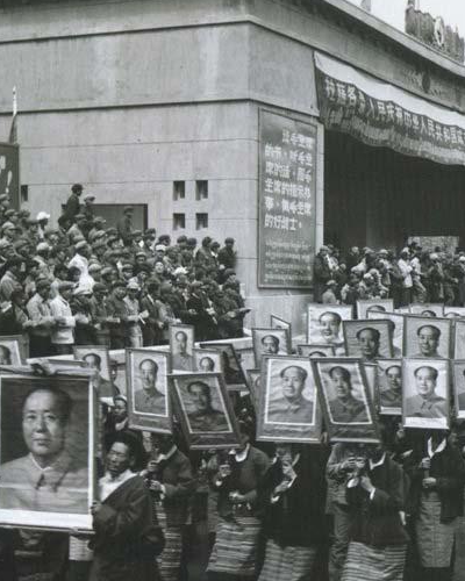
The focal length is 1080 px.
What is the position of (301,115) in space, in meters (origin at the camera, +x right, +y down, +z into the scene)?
(1.56, -3.93, 24.41)

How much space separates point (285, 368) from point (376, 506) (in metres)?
1.51

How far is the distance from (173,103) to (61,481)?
16.6 meters

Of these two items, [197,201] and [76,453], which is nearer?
[76,453]

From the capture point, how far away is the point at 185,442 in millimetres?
9889

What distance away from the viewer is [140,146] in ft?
77.7

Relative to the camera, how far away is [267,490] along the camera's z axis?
9076 mm

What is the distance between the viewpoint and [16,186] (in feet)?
66.6

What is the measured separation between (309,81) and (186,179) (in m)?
3.89

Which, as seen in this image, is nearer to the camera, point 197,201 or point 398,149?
point 197,201

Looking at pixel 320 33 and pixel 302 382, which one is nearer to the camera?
pixel 302 382

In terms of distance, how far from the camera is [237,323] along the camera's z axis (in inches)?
760

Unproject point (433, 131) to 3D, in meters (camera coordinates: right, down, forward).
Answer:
(5.76, -4.56, 31.07)

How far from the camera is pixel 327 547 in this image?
9.22 meters

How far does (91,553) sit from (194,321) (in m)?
9.52

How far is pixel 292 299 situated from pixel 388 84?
810cm

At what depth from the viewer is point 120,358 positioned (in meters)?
14.0

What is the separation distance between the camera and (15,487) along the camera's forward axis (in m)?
7.53

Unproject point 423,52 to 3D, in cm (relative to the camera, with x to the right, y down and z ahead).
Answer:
(553, -687, 3133)

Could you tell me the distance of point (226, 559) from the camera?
8985 millimetres

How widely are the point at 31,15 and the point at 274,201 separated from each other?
7000mm

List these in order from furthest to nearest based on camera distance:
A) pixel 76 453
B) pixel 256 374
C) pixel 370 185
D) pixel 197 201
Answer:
pixel 370 185
pixel 197 201
pixel 256 374
pixel 76 453

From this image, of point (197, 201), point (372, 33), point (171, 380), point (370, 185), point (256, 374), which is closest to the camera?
point (171, 380)
